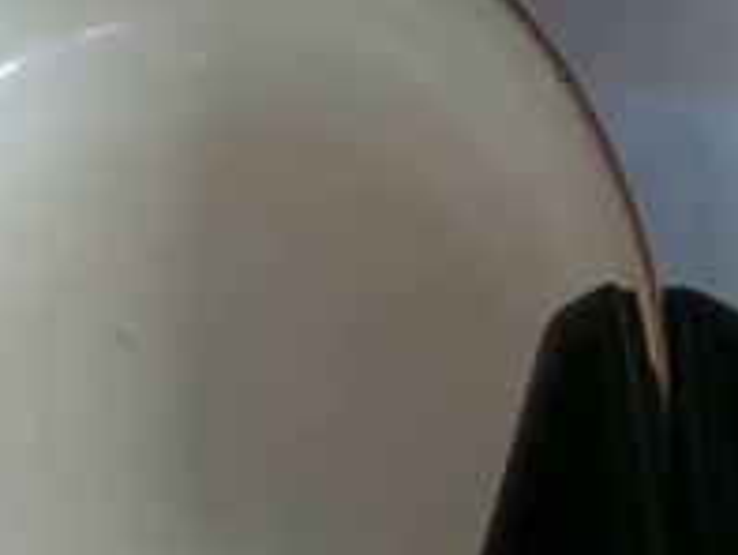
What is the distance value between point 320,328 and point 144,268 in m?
0.027

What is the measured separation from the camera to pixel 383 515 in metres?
0.152

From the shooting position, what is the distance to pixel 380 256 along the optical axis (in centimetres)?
15.5

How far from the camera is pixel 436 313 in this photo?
5.93 inches

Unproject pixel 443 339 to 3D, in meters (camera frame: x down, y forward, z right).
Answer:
(0.008, 0.150, 0.010)

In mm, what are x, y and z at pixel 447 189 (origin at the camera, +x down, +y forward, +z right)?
(-11, 149, 10)

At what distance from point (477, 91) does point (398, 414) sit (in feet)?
0.132

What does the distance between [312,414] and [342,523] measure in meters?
0.014

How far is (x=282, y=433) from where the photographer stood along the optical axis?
0.525 ft

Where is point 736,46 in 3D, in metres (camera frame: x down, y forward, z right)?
(-0.106, 0.550, 0.168)

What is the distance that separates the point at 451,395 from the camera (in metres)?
0.149

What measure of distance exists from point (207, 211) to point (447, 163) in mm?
35

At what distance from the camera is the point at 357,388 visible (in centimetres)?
15.6

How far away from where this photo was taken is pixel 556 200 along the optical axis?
13.8cm

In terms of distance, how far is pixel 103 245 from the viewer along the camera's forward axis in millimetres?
171

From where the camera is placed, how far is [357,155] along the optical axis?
156 mm

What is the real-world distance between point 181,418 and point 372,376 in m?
0.028
